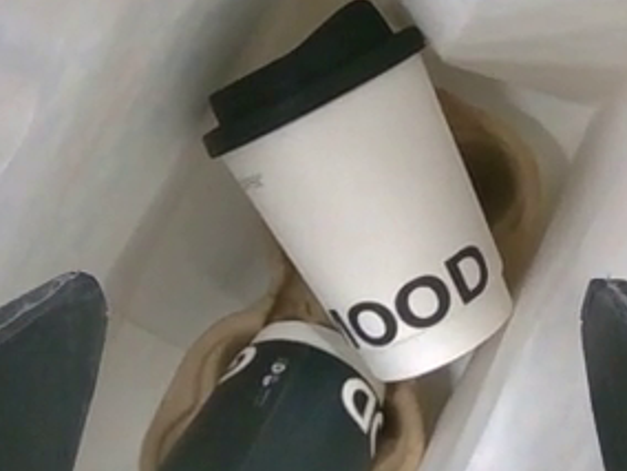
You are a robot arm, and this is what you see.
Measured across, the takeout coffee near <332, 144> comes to 6.7 centimetres.
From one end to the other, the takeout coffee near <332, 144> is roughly 12.0 centimetres.
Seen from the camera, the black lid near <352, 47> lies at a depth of 29.7 centimetres.
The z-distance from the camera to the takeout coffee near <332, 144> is 30.2 centimetres.
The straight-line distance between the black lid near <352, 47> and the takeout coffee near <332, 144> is 3.1 centimetres.
